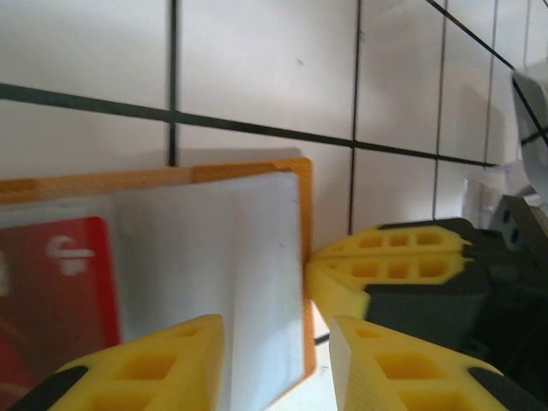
### farther from camera: the red credit card at column 52, row 291 or the point at column 315, row 279?
The point at column 315, row 279.

### farther from camera: the point at column 360, row 49 or the point at column 450, row 143?
The point at column 450, row 143.

### farther from camera: the point at column 518, row 259 or the point at column 355, row 369?
The point at column 518, row 259.

### farther from camera: the point at column 319, row 76 or the point at column 177, row 226?
The point at column 319, row 76.

### Length of the straight line joining the point at column 360, row 49 and the red credit card at column 52, row 291?
Around 17.0 cm.

### In the actual world, the point at column 177, row 226 is how far from the point at column 315, row 279?
Around 6.7 cm.

### Find the distance between the point at column 319, row 76 and the point at column 355, row 369.
Around 12.8 cm.

